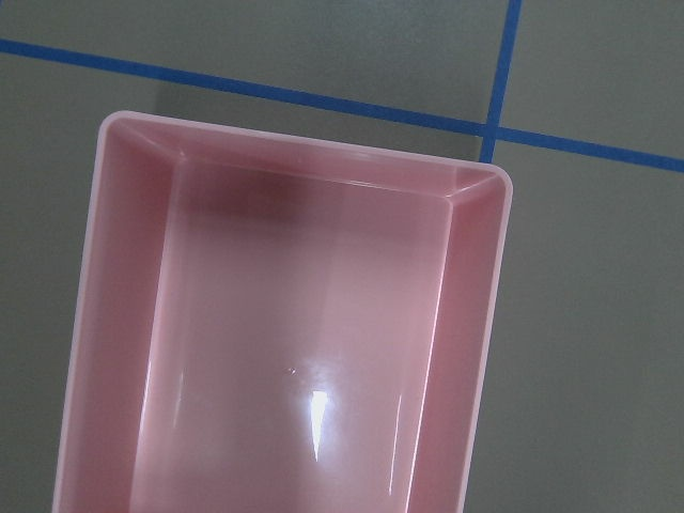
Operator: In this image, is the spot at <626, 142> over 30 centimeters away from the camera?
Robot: Yes
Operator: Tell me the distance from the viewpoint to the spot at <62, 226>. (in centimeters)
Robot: 39 centimeters or so.
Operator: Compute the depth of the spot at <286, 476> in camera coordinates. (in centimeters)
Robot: It's roughly 40 centimeters from the lens.
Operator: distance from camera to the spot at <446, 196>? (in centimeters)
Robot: Depth: 39 centimeters.
